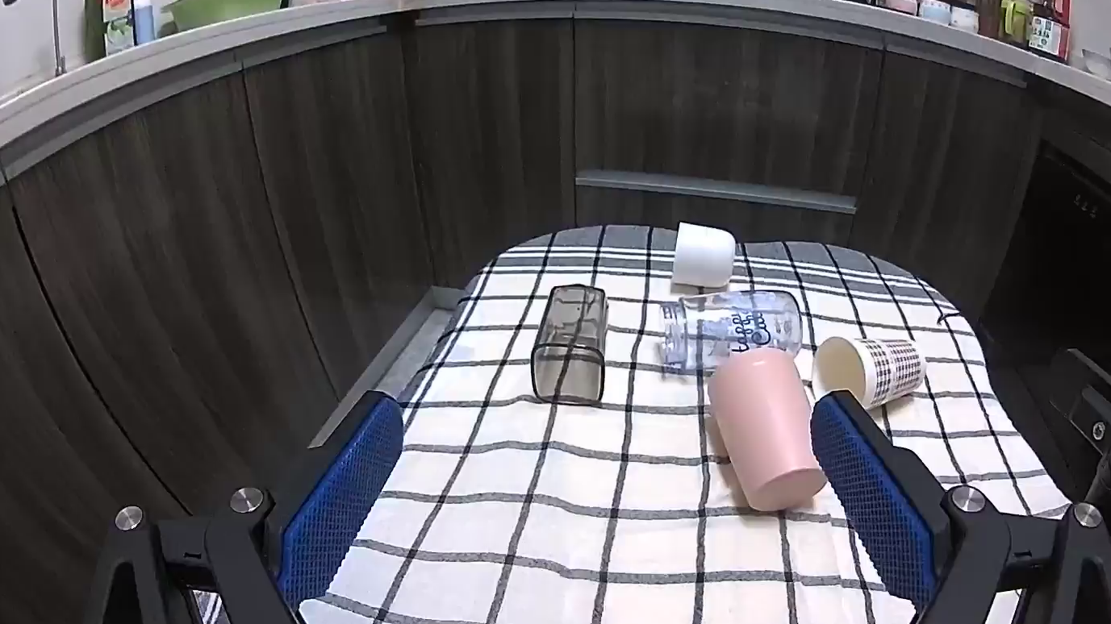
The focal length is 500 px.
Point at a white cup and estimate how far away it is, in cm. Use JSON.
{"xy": [703, 257], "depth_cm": 52.7}
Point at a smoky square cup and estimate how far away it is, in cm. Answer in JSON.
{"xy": [572, 343], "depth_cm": 38.3}
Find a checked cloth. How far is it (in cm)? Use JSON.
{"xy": [613, 553], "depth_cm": 28.3}
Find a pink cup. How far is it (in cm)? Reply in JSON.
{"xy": [760, 438], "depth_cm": 30.6}
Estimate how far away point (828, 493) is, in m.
0.316
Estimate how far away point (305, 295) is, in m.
0.757
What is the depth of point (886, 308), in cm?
52.3
